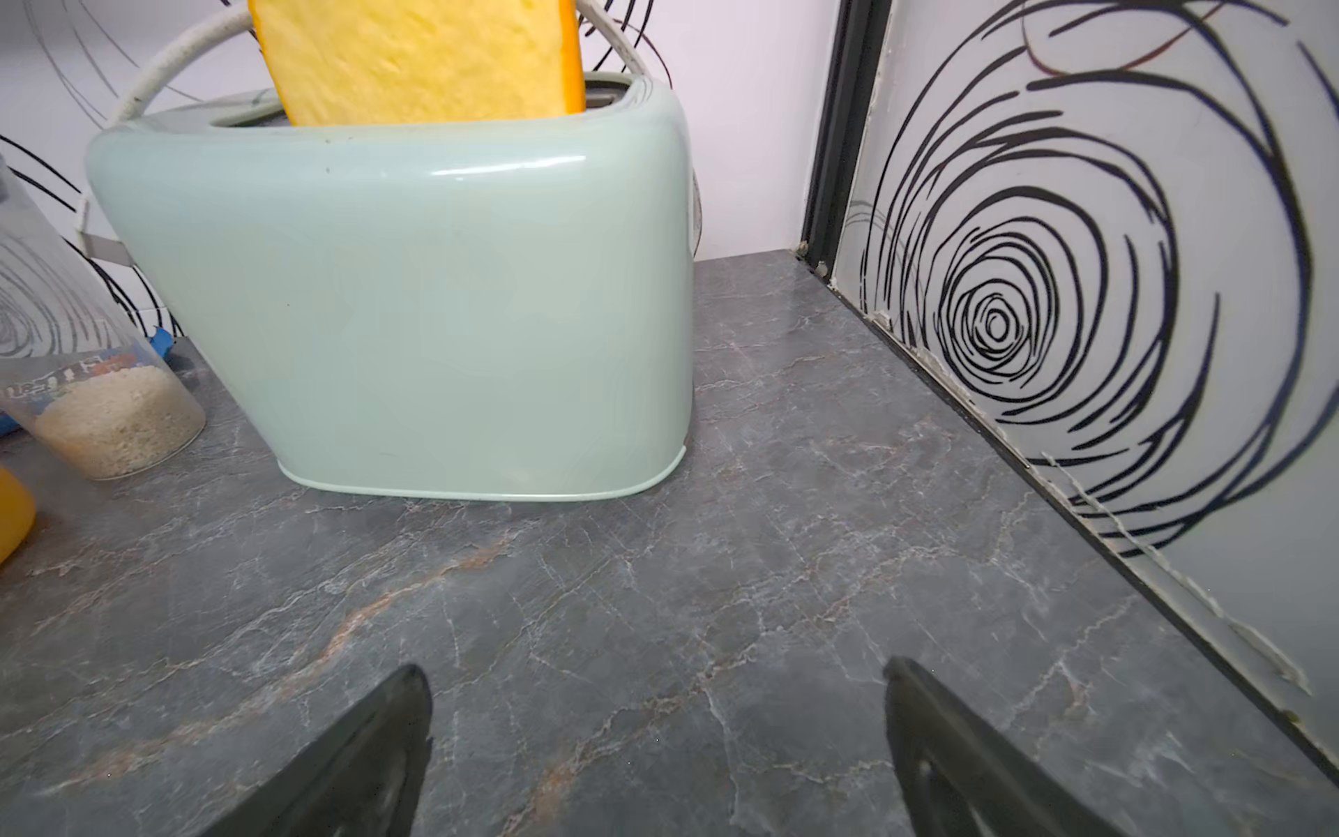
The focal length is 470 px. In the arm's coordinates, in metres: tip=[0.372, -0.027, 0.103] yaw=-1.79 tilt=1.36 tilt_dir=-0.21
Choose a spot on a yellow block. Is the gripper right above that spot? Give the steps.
Yellow block: at (369, 62)
Where the gripper would land: (669, 819)
Offset right in the picture: about -0.096 m
Offset up in the picture: about 0.152 m
Picture right, in the arm's axes = (cos(yaw), sin(yaw)) = (cos(-1.79), sin(-1.79)) = (-0.217, -0.976)
Picture up, in the arm's axes = (-sin(yaw), cos(yaw)) = (0.976, -0.217)
Move = offset right * picture right + offset up * picture up = -0.096 * (-0.217, -0.976) + 0.152 * (0.976, -0.217) = (0.169, 0.061) m
New position = tip + move = (0.372, -0.027) + (0.169, 0.061) = (0.541, 0.034) m
Distance to move = sqrt(0.169^2 + 0.061^2) = 0.180 m
Lined up (within 0.02 m)? 0.180 >= 0.02, so no
